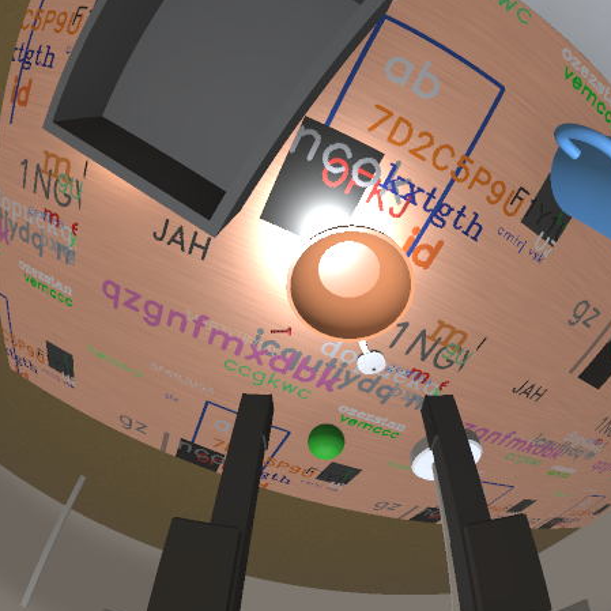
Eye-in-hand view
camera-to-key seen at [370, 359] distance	309 millimetres
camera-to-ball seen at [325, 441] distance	331 millimetres
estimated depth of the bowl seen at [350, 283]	271 millimetres
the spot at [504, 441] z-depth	371 millimetres
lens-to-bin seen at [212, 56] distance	190 millimetres
